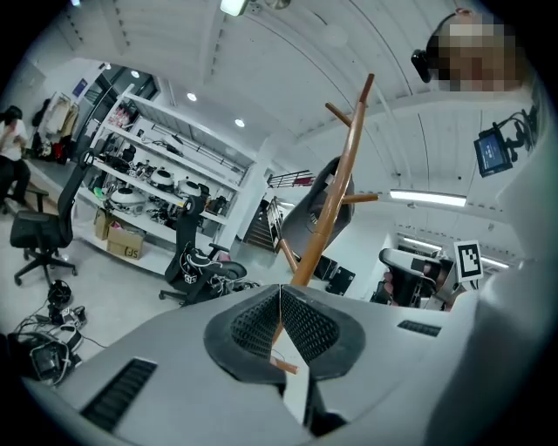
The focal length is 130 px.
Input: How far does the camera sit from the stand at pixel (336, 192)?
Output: 0.244 m.
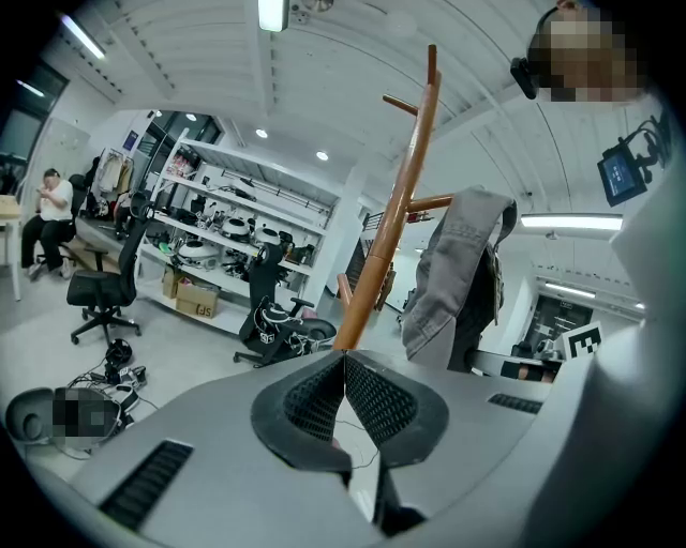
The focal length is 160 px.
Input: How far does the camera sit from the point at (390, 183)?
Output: 2.324 m.
